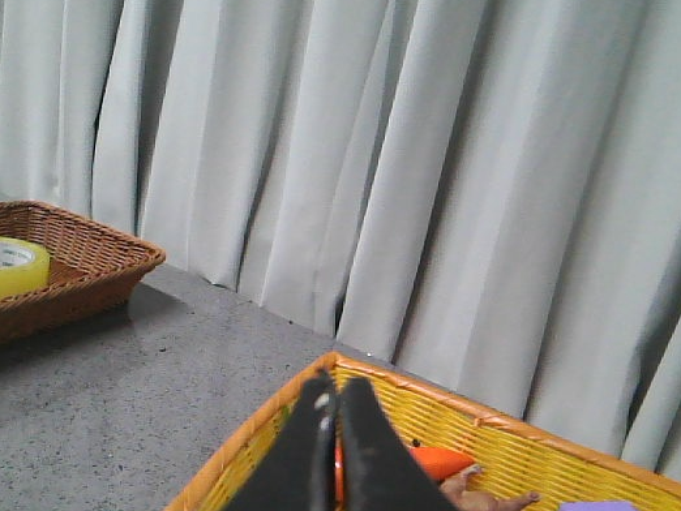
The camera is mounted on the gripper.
**What is the distance between the camera and pixel <63, 56>? A rough figure will do.**
Depth: 879 mm.

**What is the distance between the camera and pixel <642, 232>? A rough figure will do.**
Depth: 637 mm.

**What is the distance between the camera and pixel <46, 278>? A rough figure will do.**
Depth: 674 mm.

**What is the distance between the camera and pixel <91, 420>? A rough figure will do.**
Depth: 543 mm.

